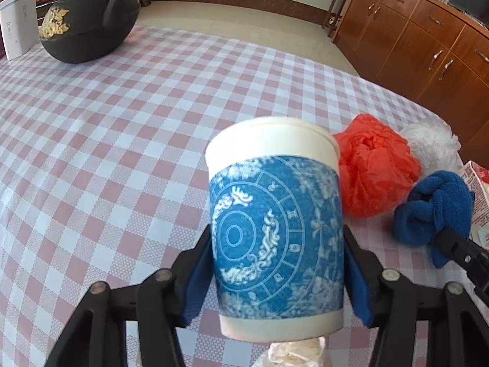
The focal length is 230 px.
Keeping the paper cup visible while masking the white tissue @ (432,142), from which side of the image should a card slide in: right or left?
right
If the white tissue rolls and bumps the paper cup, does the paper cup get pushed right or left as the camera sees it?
left
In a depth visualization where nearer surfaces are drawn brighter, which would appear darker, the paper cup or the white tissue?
the white tissue
